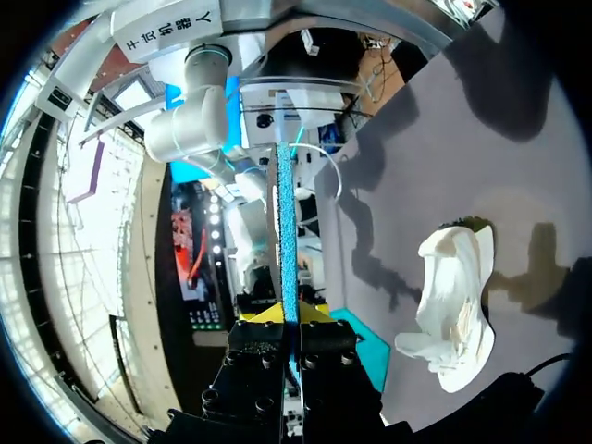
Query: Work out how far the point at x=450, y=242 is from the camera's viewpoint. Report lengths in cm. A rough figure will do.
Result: 18 cm
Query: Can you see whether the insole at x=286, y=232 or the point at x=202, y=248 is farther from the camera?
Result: the point at x=202, y=248
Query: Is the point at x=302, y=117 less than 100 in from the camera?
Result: yes
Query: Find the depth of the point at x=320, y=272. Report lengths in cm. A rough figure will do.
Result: 262 cm
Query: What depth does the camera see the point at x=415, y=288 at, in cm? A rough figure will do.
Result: 36 cm
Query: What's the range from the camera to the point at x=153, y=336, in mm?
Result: 3432 mm
